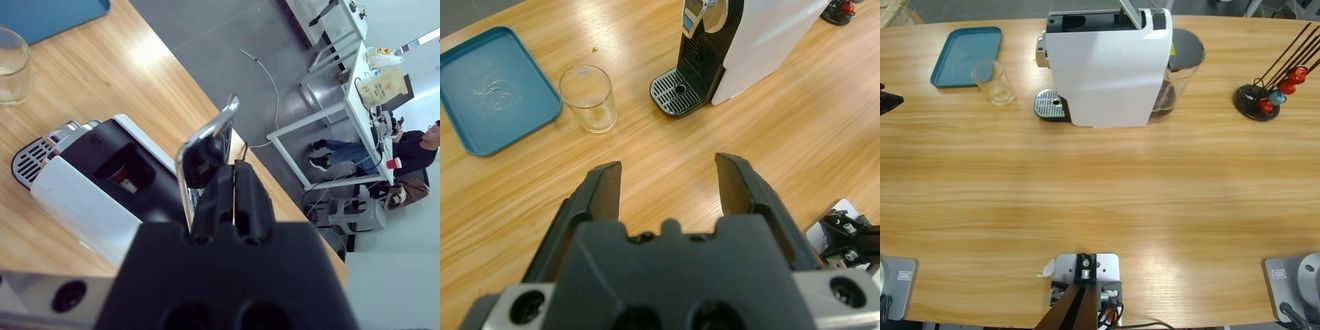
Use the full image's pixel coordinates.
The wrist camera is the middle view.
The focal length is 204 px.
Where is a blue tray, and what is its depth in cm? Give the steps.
Pixel: (487, 89)
Edge pixels: (447, 115), (537, 65)
Size in the image = √((537 − 447)² + (115 − 65)²) = 103 px
Real size ≈ 17.4 cm
Depth = focal length × real size ÷ size in the image = 204 × 17.4 ÷ 103 = 34.5 cm
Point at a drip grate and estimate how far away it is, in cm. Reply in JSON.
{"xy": [677, 93], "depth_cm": 36.3}
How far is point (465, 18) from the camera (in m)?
1.28
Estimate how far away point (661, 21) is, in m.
0.43
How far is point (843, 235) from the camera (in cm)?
31.6
